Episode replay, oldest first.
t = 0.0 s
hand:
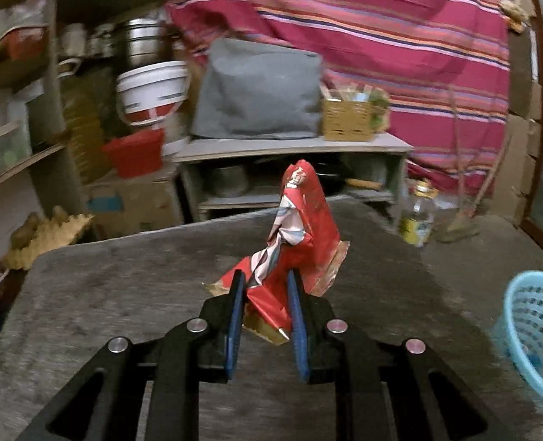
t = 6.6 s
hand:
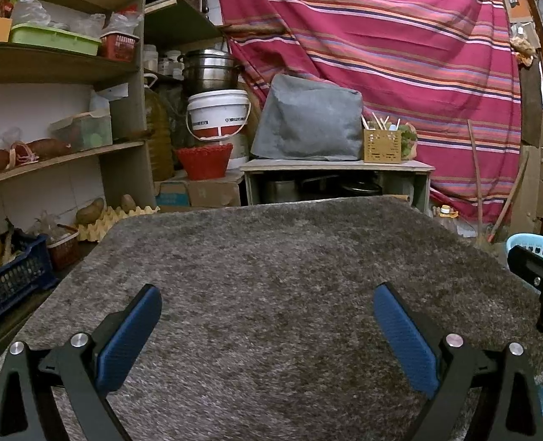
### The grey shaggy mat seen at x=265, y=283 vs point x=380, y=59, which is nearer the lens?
The grey shaggy mat seen at x=265, y=283.

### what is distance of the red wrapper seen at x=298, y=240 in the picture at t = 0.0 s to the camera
119 millimeters.

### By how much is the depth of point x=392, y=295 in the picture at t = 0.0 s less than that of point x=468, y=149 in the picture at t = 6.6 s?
859 millimeters.

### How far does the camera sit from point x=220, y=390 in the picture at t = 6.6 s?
181 millimeters.

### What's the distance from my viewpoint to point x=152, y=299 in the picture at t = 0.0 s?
326 millimeters.

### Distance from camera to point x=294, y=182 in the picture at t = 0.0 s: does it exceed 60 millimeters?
Yes.

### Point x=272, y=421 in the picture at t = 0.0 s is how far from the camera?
183 millimeters.

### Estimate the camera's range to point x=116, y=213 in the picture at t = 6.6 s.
875 millimeters.

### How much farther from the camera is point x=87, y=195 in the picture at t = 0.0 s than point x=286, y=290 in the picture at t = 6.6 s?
398 millimeters.

